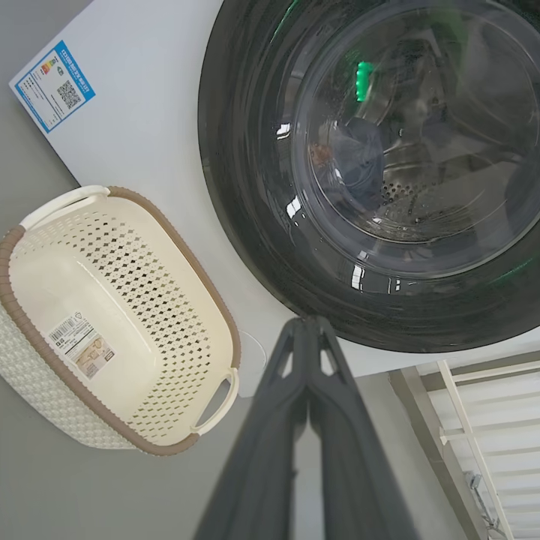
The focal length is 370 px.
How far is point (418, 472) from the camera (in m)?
1.463
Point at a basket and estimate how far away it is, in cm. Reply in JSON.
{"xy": [96, 319], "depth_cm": 47.7}
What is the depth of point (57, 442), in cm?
39.2
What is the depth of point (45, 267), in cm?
44.1
